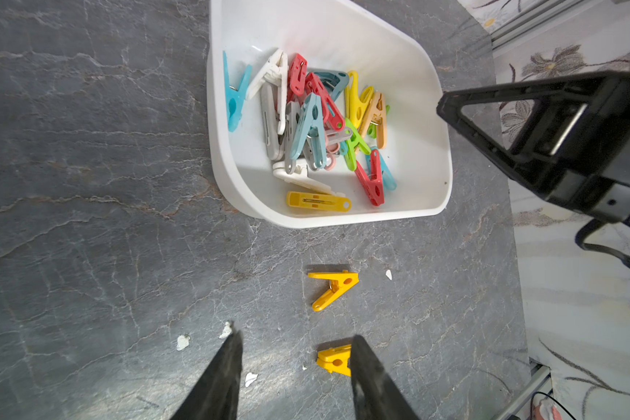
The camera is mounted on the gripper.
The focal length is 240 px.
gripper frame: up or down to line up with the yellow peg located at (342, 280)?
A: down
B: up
A
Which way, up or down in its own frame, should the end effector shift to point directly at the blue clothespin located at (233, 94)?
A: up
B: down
A
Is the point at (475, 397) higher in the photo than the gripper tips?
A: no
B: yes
A
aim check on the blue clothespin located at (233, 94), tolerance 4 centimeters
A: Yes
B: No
B
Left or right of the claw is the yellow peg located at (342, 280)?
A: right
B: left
A
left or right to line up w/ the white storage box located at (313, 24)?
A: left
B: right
B
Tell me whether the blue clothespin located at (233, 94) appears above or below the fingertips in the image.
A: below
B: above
B
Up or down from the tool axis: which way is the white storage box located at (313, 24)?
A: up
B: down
A
